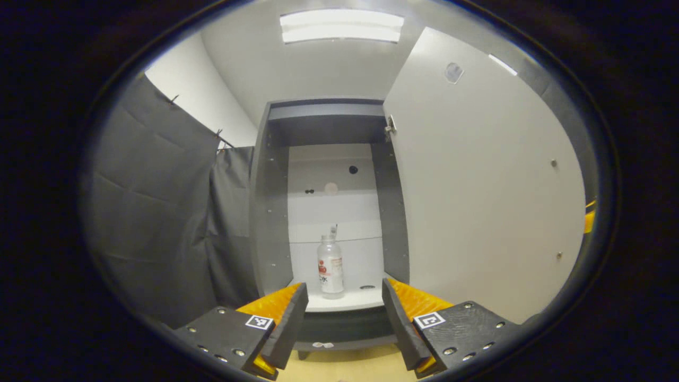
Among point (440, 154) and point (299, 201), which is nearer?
point (440, 154)

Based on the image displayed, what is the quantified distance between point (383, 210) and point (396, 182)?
0.577 feet

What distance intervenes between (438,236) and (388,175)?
1.078 ft

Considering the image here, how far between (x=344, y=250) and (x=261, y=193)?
40.6cm

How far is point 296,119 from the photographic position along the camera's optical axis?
0.481 meters

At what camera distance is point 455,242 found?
214mm

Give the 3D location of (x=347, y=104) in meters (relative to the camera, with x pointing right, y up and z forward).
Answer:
(0.027, 0.327, 0.485)

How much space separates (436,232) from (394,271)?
32.0cm

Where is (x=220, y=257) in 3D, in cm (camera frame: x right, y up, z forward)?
(-81.4, -50.3, 87.9)

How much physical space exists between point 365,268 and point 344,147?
60.7cm

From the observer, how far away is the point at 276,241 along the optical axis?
1.549ft

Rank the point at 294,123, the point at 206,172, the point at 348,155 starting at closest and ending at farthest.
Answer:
the point at 294,123 < the point at 348,155 < the point at 206,172

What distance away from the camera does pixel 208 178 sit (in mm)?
1069

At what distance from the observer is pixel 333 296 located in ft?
1.367

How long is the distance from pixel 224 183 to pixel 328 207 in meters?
0.991

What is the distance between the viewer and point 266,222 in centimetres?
41.8

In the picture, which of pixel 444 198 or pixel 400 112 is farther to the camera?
pixel 400 112

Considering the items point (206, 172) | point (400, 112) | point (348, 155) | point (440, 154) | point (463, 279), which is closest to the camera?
point (463, 279)

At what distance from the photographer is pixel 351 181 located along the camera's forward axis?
71.4cm

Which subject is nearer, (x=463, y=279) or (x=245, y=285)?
(x=463, y=279)

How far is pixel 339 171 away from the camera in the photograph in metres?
0.723

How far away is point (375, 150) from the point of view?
68.6 cm

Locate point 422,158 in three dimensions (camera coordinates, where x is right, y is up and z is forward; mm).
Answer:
(165, 77, 301)
